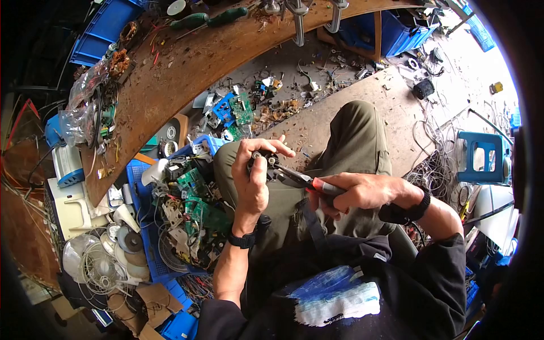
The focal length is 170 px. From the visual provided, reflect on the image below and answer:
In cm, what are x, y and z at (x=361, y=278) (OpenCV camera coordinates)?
(20.5, 22.0, 25.8)

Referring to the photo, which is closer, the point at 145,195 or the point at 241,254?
the point at 241,254

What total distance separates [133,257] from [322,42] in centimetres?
189.8

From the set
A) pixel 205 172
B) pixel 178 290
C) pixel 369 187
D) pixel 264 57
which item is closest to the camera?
pixel 369 187

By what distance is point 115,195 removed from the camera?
0.895 metres

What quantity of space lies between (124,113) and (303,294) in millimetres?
644

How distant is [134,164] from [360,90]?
155.0 cm

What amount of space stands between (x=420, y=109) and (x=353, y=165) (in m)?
0.945

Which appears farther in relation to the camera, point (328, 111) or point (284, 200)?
point (328, 111)

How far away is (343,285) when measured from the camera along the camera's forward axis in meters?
0.271

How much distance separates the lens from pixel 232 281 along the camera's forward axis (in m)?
0.320

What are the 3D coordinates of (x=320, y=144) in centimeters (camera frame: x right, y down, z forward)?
(31.7, -13.7, 88.6)

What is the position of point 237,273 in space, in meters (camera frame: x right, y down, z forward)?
(-0.049, 0.222, 0.326)

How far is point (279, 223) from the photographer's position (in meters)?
0.425

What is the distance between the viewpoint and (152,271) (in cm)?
83.5

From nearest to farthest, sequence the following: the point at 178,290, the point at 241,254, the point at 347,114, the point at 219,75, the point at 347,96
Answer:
the point at 219,75 → the point at 241,254 → the point at 347,114 → the point at 347,96 → the point at 178,290

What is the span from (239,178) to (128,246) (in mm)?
1132

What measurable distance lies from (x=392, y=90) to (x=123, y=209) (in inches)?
71.95

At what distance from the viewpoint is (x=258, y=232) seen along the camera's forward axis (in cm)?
36.8

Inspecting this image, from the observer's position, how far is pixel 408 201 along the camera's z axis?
0.193m

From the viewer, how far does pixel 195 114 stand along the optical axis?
110.1 cm

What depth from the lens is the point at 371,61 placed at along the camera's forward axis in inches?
30.70

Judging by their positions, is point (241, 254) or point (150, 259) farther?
point (150, 259)
